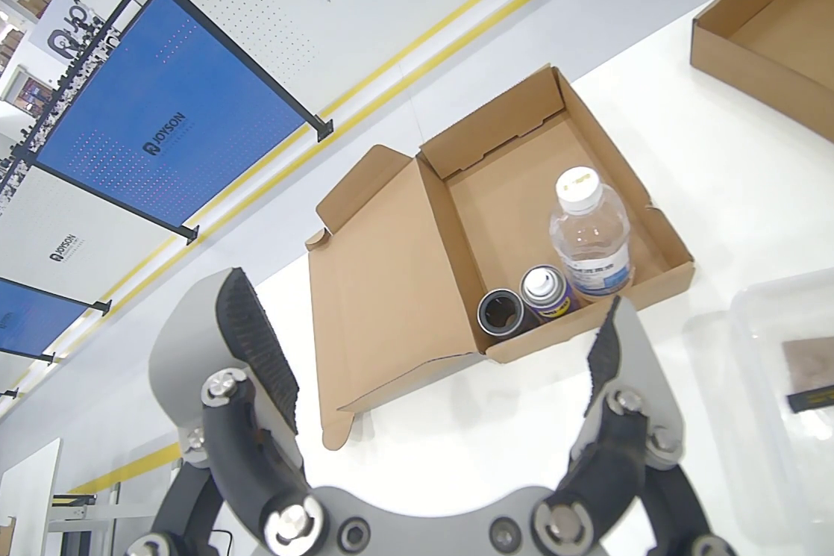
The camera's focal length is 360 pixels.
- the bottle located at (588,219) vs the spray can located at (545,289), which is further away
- the spray can
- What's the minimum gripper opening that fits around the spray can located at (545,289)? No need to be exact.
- 4 cm
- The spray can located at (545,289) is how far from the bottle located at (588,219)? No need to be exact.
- 8 cm
